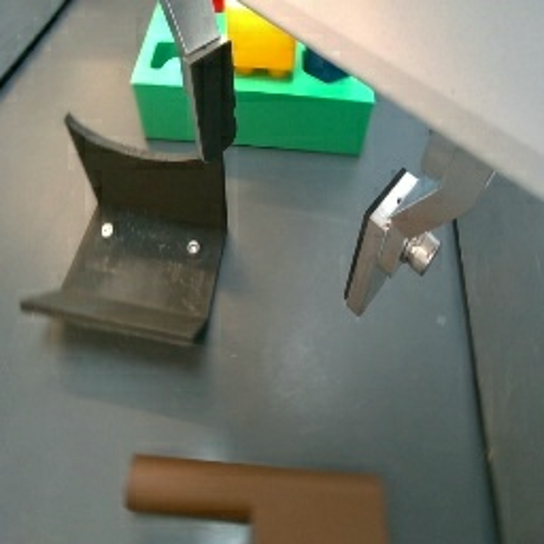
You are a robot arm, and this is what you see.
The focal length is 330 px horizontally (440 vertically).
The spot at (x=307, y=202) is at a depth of 0.319 metres.
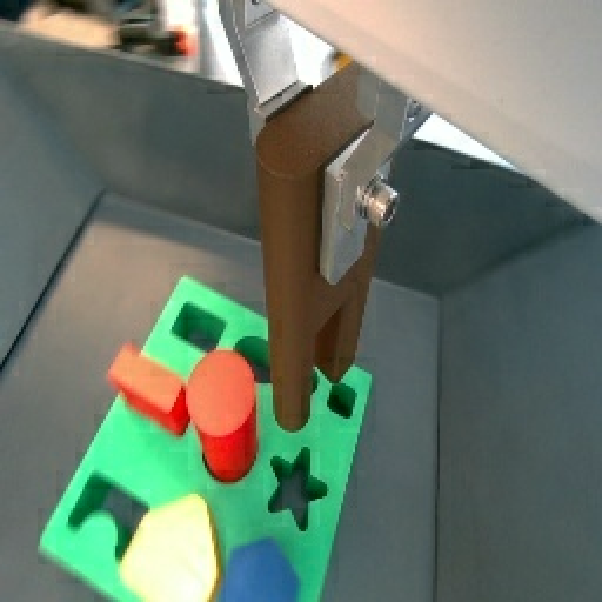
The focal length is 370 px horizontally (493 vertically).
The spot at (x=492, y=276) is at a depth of 0.452 metres.
